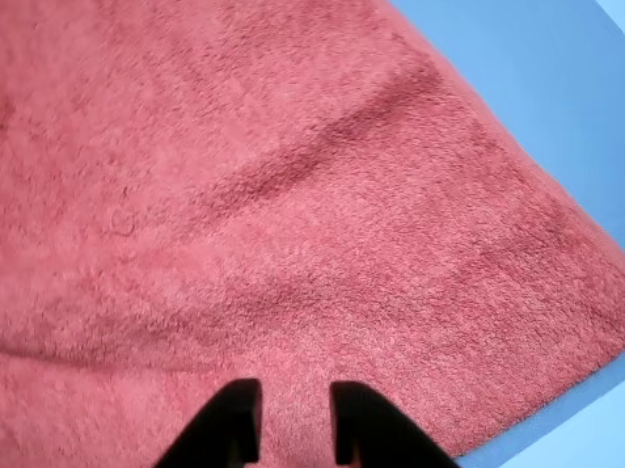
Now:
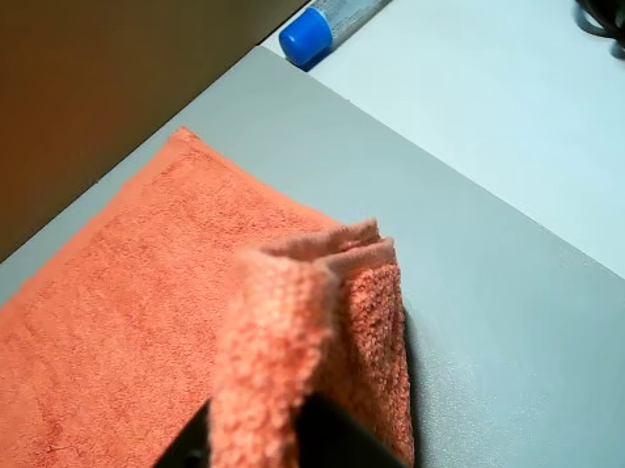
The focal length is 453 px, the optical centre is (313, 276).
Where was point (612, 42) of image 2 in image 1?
out of view
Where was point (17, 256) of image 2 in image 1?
out of view
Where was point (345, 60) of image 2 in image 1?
out of view
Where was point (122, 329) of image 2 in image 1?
[90, 17]
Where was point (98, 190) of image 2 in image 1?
out of view
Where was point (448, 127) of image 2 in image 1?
out of view
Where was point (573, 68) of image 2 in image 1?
out of view
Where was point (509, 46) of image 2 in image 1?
out of view
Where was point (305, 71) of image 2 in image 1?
out of view
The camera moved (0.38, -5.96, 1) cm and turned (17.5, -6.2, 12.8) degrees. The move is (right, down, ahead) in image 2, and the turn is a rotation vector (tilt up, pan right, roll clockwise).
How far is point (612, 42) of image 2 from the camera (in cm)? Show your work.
Same point in image 1: out of view, so can't triangulate
Depth by eye ≈ 25.8 cm
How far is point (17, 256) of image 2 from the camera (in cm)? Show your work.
Same point in image 1: out of view, so can't triangulate
Depth by eye ≈ 30.7 cm
